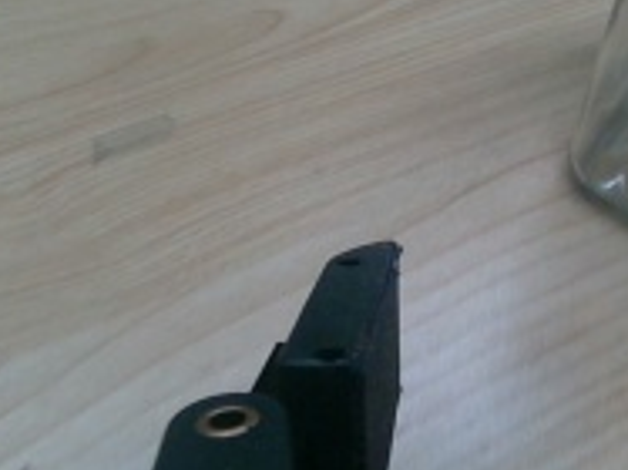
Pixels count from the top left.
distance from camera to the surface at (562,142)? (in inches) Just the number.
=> 8.1
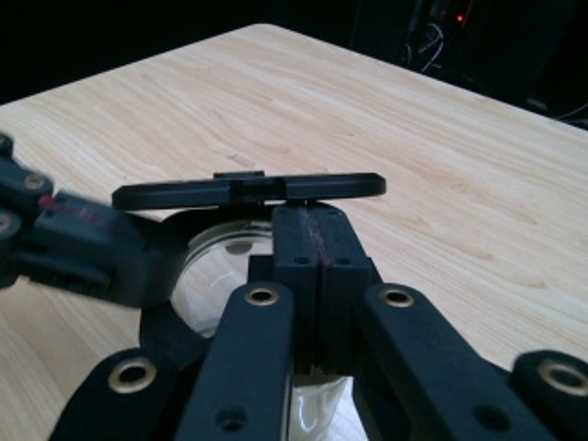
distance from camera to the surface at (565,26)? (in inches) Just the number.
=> 48.8
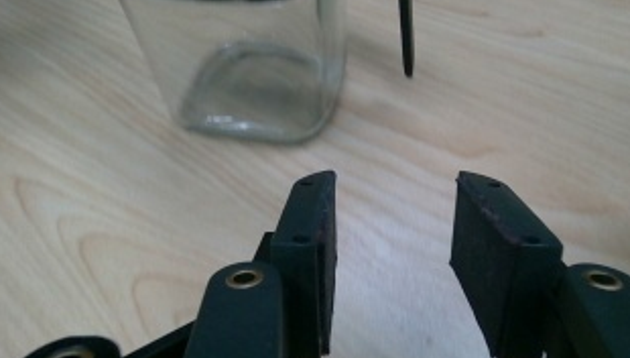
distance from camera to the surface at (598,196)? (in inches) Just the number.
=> 6.4
